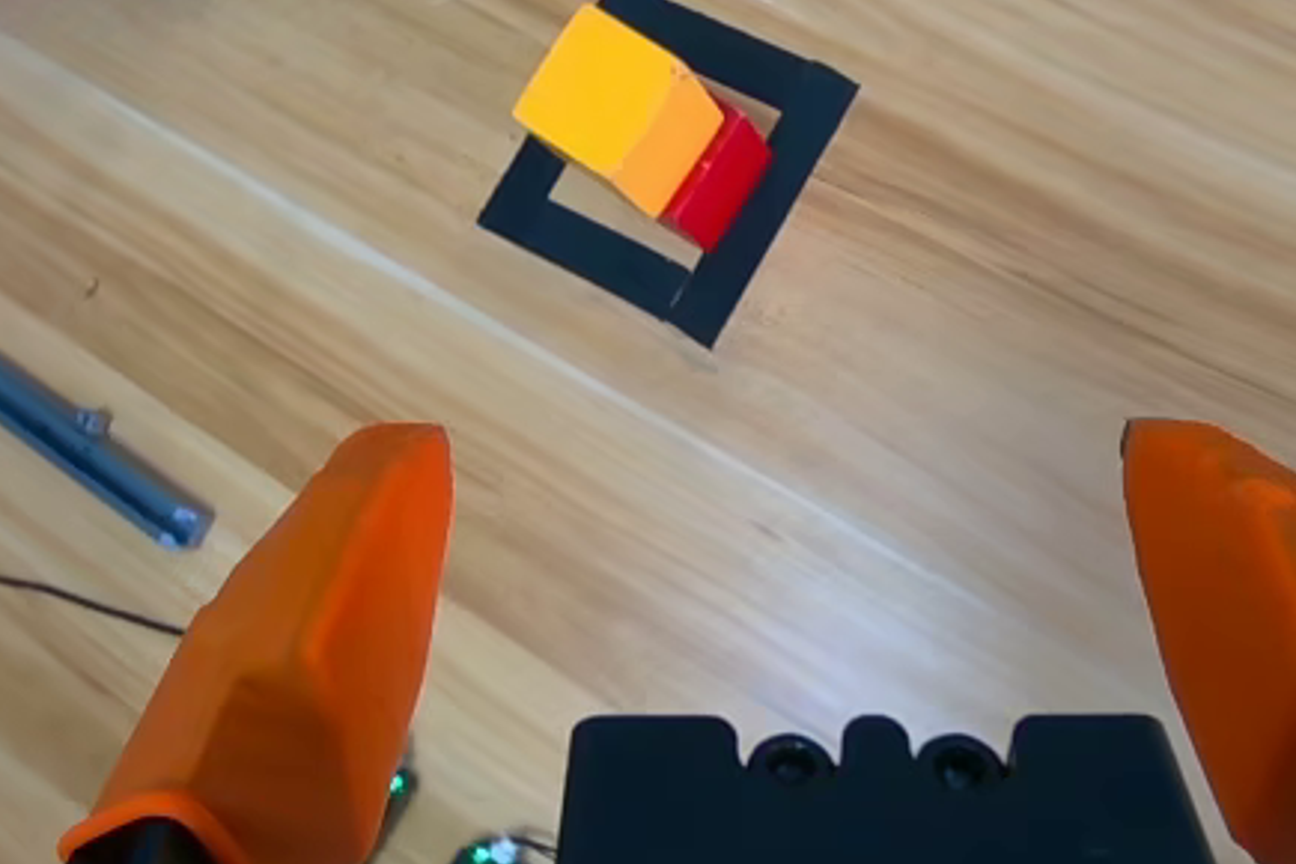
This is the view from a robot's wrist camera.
viewer distance to the red cube at (731, 165): 37.2 centimetres.
the yellow cube at (612, 102) width, estimated: 5.1 centimetres.
true distance the yellow cube at (612, 102) to the red cube at (731, 165): 5.8 centimetres.
